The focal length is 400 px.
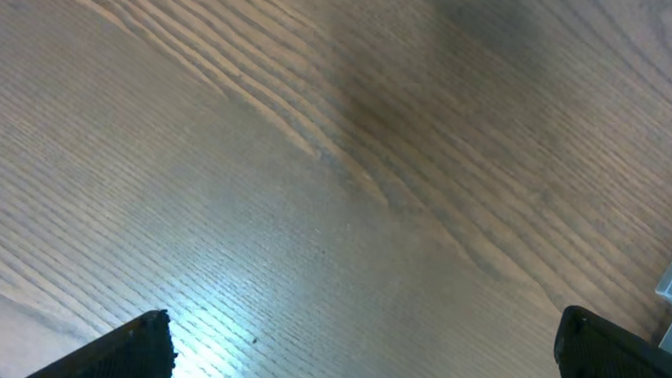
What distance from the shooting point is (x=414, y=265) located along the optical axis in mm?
285

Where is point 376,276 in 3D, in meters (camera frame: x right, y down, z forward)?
(0.029, 0.062, 0.284)

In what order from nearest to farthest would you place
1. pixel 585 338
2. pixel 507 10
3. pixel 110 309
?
pixel 585 338
pixel 110 309
pixel 507 10

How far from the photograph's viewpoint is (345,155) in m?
0.286

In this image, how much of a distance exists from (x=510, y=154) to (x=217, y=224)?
0.216 metres

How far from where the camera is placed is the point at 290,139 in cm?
28.5

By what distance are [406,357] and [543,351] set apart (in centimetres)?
10.3

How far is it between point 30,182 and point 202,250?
0.399ft

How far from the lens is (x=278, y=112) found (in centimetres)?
28.6

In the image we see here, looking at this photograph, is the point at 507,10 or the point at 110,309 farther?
the point at 507,10

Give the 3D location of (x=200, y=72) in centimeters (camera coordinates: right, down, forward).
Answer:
(-9.4, -8.1, 28.4)

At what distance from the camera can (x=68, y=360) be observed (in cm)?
7.2

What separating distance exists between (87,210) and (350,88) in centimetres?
19.7

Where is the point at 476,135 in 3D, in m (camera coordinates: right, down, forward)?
(0.104, -0.039, 0.292)

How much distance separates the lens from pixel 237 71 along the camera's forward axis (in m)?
0.286

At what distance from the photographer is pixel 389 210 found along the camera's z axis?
286 mm

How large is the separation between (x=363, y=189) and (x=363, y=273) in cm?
5.9

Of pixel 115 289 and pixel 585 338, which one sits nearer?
pixel 585 338

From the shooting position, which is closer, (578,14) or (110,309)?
(110,309)

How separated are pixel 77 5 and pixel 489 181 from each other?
314mm

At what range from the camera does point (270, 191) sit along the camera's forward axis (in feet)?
0.928

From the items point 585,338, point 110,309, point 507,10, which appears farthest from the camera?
point 507,10

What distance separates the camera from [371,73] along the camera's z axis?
0.951 ft
